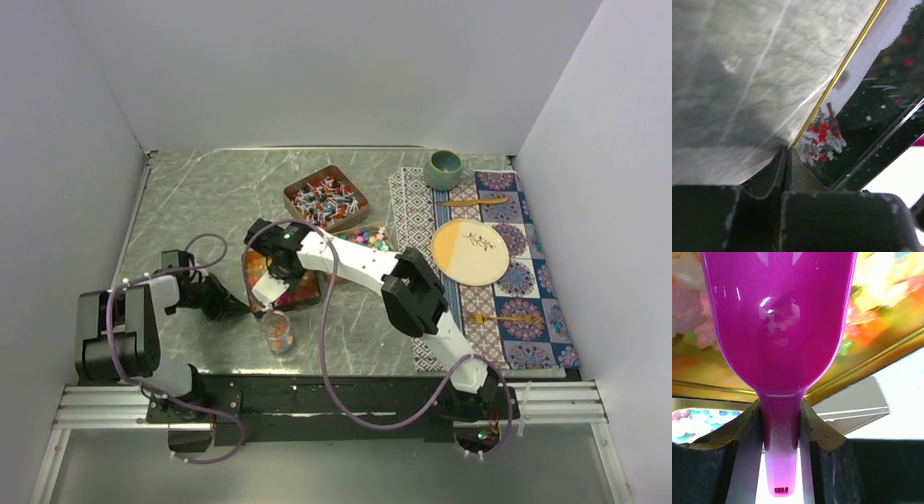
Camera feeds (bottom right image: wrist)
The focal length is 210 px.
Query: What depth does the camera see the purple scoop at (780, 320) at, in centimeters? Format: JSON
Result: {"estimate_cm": 8.8}
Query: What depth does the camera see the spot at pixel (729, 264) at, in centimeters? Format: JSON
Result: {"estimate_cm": 7.6}
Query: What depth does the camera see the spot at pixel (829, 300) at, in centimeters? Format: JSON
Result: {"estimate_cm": 8.9}
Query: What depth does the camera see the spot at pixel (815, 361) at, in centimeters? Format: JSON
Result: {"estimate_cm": 9.9}
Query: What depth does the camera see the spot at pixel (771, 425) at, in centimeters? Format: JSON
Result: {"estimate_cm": 11.5}
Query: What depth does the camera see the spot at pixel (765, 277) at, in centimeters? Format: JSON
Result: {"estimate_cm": 8.0}
